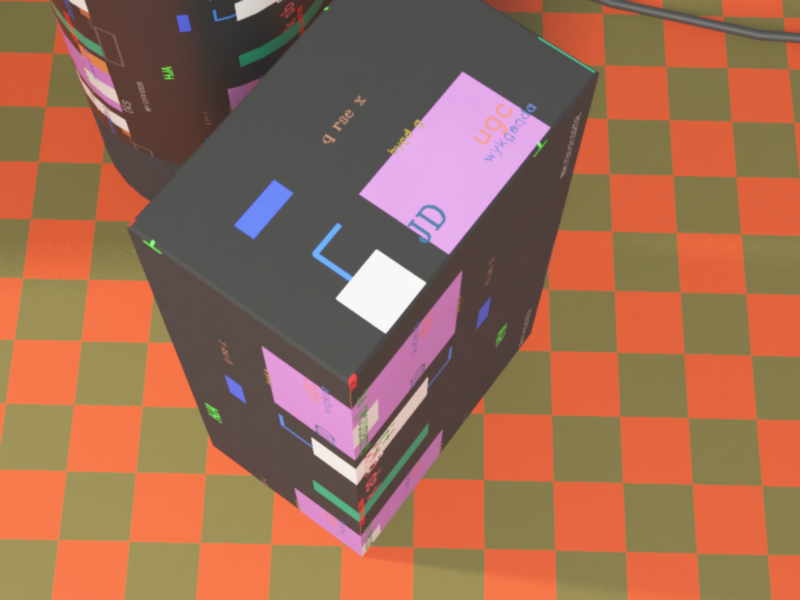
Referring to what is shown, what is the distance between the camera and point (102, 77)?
41.5 centimetres

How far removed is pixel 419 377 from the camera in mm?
348

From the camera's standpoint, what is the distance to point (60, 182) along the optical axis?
49.1 centimetres

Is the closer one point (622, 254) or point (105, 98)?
point (105, 98)

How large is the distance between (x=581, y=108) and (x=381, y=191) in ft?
0.178

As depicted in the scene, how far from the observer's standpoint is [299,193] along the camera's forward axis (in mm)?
305

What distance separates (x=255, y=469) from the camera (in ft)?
1.436

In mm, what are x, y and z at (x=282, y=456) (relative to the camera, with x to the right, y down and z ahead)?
(-33, 44, 394)

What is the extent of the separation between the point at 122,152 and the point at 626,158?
176 mm

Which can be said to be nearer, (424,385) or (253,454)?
(424,385)

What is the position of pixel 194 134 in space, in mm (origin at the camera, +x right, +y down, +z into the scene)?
(-63, -51, 430)

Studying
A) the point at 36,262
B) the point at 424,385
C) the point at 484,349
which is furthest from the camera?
the point at 36,262

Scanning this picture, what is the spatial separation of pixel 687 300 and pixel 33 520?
0.747 ft

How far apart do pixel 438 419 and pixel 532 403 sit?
2.36 inches

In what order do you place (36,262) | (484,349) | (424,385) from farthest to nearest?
(36,262) → (484,349) → (424,385)

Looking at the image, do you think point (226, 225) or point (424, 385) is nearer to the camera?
point (226, 225)

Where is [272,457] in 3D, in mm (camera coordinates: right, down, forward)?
(-37, 46, 404)

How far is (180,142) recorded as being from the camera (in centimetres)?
43.5

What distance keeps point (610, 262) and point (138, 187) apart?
0.165 meters

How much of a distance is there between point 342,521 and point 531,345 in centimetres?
9.6

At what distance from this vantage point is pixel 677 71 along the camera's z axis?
1.675 feet

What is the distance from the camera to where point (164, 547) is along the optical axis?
0.441 metres

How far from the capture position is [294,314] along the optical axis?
294 mm
